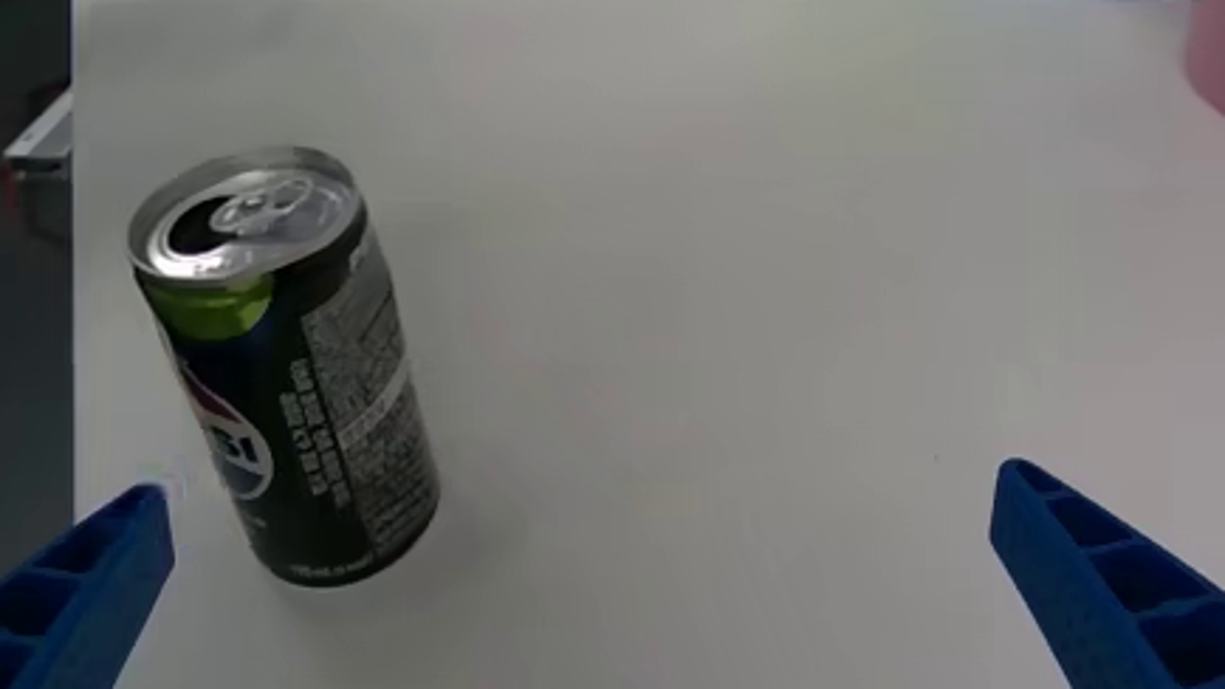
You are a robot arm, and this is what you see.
> If the image centre were the origin and the x-axis pointed right, would the pink bin at (1223, 60)'s x value be negative or positive?
Positive
> If this image were split down the middle into two tiles, which tile would lack the part of the pink bin at (1223, 60), left or right?
Left
